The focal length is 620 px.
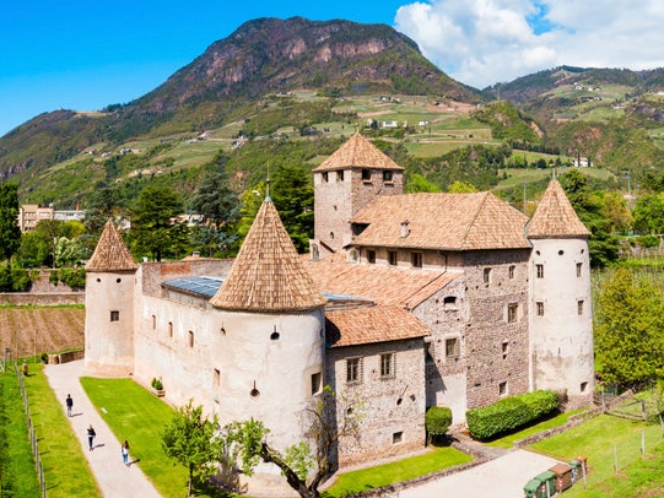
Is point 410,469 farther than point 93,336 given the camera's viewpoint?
No

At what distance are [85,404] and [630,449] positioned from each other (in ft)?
112

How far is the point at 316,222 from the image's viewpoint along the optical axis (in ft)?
169

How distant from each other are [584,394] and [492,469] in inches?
464

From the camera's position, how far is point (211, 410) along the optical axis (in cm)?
3188

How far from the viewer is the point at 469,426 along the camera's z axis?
34444mm

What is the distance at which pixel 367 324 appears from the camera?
3126 centimetres

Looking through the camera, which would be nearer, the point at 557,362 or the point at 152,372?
the point at 557,362

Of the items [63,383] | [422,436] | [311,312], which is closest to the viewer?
[311,312]

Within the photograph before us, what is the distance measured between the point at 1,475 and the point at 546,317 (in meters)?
31.2

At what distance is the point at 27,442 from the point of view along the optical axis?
34076 millimetres

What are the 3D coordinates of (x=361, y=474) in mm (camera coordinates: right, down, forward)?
(1433, 10921, 29790)

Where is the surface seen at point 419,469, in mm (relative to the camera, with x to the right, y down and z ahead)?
(4324, 10922, 30429)

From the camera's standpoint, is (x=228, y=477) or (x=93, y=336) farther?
(x=93, y=336)

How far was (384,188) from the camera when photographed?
4916 centimetres

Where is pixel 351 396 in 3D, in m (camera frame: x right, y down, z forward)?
(0.97, 7.26, 30.23)

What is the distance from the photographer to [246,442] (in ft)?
80.2

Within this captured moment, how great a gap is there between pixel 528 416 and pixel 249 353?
715 inches

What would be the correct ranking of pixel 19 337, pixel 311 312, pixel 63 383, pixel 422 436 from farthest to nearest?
pixel 19 337, pixel 63 383, pixel 422 436, pixel 311 312

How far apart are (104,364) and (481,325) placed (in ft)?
100

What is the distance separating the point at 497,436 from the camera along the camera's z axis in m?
34.7

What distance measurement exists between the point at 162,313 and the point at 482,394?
2243cm

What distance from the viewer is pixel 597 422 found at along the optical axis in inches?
1396
